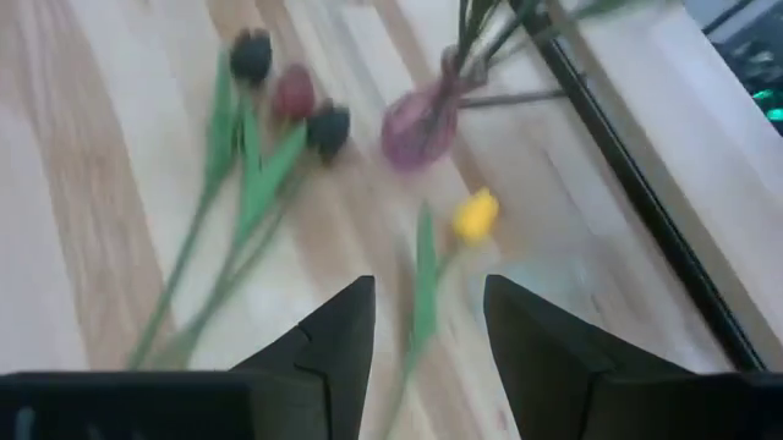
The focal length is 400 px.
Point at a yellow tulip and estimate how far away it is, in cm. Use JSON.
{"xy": [475, 214], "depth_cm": 33.5}
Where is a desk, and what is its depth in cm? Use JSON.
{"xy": [85, 220], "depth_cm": 24.7}
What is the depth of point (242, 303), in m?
0.26
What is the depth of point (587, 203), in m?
0.44
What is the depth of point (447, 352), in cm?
30.6
